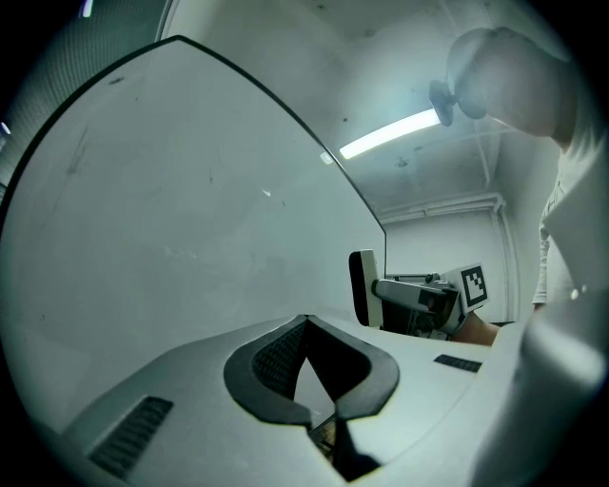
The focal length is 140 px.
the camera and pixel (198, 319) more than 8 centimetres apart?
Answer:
yes
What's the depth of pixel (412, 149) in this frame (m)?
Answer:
1.327 metres
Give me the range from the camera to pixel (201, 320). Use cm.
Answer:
14.3 centimetres
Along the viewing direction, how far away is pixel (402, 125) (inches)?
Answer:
39.9 inches
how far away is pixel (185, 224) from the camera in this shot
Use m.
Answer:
0.141 metres
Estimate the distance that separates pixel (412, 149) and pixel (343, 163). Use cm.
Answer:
99.2 centimetres
